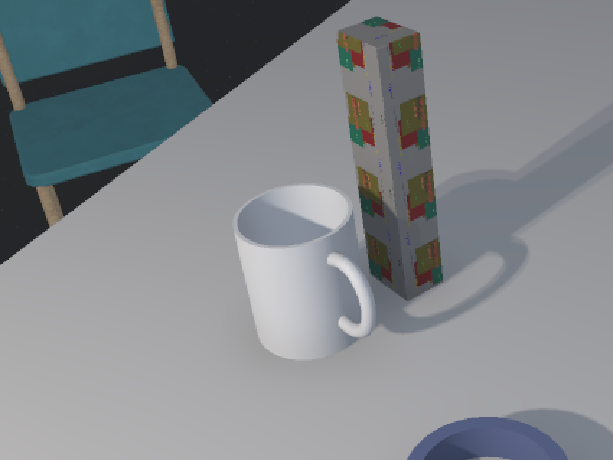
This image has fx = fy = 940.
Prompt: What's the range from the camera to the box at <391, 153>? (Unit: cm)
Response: 63.1 centimetres

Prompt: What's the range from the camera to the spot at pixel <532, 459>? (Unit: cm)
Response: 54.1 centimetres

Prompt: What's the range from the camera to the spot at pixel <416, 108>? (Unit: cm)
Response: 62.7 centimetres

